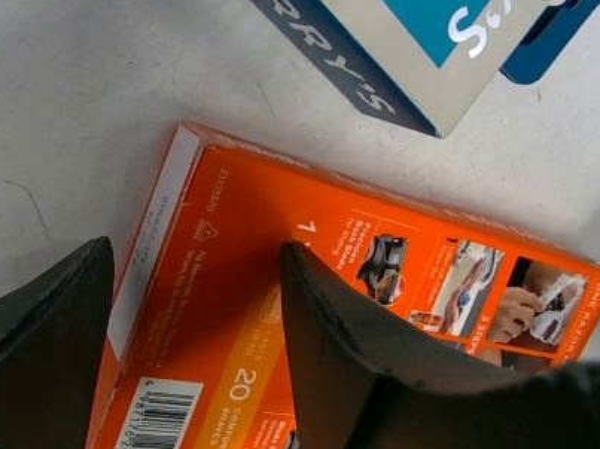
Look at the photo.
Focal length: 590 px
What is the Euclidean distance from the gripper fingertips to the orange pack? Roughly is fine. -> 5 cm
